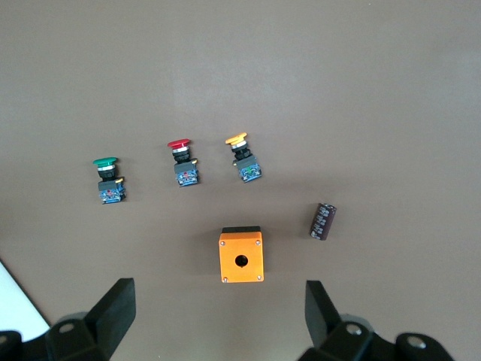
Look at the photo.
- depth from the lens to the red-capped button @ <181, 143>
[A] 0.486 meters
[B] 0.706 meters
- A
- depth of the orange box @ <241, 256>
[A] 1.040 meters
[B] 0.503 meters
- B
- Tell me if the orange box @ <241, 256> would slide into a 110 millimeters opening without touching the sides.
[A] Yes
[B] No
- A
